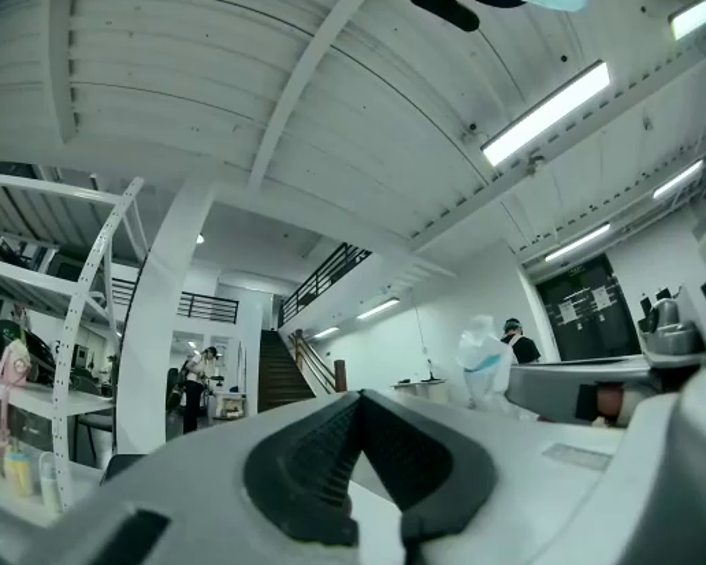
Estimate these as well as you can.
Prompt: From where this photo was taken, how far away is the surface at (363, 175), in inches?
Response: It's 69.3 inches away.

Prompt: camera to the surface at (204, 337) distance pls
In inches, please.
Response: 188.6 inches or so.

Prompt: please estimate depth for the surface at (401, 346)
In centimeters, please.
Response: It's about 380.8 centimeters away.

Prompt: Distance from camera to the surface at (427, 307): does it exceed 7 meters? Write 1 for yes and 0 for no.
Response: 0

